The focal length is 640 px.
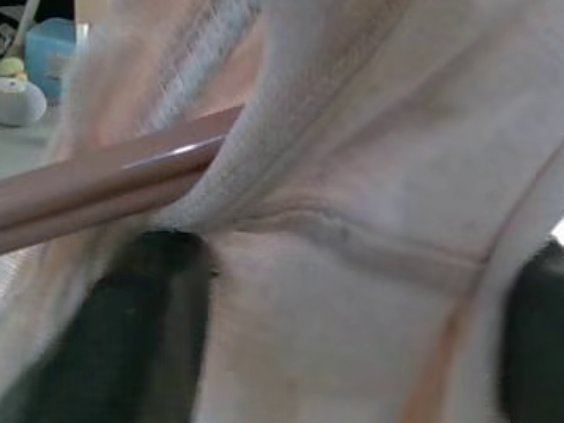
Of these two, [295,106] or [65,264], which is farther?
[65,264]

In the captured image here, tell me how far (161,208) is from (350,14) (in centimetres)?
3.9

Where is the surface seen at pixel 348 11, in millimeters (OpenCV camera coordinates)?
(8, -23, 76)

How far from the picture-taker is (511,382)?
0.085 meters

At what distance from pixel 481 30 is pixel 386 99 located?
0.014 m

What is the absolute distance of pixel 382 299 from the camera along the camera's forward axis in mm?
90

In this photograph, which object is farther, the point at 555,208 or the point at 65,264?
the point at 65,264

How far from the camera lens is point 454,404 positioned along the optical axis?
0.091 m

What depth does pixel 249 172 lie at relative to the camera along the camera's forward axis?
8.8cm

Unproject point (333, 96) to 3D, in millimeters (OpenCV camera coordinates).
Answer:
(6, -14, 82)

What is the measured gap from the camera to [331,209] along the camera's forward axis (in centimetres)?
8.8

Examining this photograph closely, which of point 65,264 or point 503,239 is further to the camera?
point 65,264

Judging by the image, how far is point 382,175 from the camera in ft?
0.277

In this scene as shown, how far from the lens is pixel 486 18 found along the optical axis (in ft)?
0.251

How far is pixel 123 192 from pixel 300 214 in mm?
24

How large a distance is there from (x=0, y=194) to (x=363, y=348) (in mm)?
55

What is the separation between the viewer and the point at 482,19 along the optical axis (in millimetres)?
76

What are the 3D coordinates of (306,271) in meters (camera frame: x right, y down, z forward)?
(0.003, 0.009, 0.091)

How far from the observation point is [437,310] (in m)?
0.088

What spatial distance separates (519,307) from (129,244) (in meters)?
0.055
